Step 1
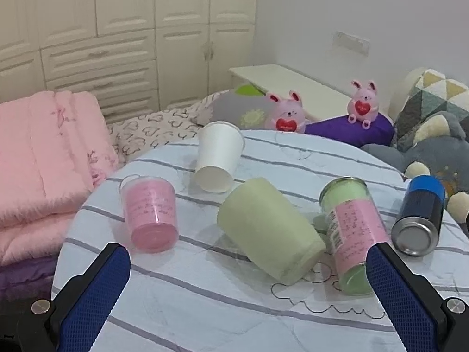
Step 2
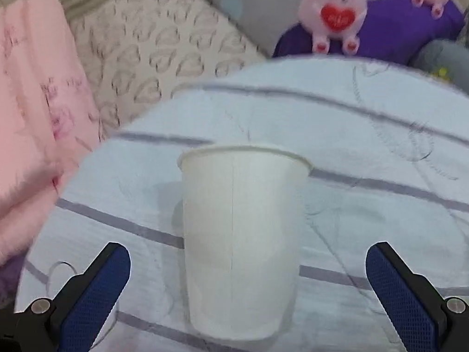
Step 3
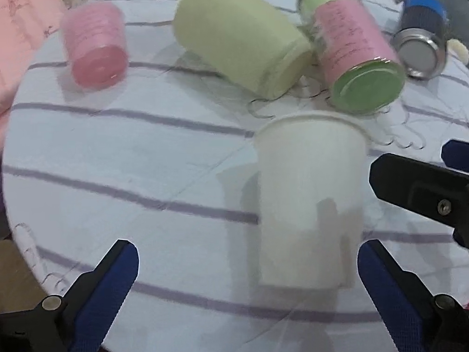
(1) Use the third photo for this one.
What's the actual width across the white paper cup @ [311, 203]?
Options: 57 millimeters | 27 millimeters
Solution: 57 millimeters
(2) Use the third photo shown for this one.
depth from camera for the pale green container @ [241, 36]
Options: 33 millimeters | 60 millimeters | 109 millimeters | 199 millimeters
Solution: 199 millimeters
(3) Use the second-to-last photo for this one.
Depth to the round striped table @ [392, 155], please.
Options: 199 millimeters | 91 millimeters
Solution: 199 millimeters
